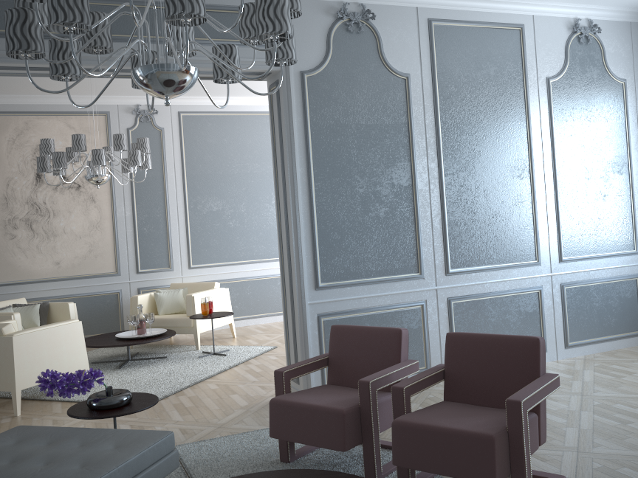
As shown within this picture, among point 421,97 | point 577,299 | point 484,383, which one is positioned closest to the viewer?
point 484,383

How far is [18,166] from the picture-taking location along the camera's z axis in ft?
22.8

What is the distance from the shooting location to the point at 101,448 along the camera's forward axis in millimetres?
2573

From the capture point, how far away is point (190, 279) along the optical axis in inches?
301

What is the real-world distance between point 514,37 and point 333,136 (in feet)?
5.63

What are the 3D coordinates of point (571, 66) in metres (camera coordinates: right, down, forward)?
(1.99, -1.36, 5.12)

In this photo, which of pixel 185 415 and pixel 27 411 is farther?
pixel 27 411

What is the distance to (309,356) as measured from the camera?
4280 mm

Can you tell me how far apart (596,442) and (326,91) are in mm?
2619

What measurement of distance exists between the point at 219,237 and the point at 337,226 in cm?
364

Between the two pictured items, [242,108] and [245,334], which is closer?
[245,334]

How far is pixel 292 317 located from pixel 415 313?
0.88 metres

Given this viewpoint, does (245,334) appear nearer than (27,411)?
No

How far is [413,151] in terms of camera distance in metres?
4.57

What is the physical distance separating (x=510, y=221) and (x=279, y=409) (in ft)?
8.50

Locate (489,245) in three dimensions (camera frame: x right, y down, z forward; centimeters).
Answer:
(125, 5, 482)

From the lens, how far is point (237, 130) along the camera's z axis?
25.7 feet

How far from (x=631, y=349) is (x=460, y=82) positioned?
8.37ft

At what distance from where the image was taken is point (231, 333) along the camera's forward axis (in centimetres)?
739

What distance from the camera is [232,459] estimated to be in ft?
11.0

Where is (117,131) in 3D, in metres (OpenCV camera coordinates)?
(-2.26, -1.21, 7.33)

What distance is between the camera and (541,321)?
499cm

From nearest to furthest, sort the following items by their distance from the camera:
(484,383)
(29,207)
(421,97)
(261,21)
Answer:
(261,21) < (484,383) < (421,97) < (29,207)
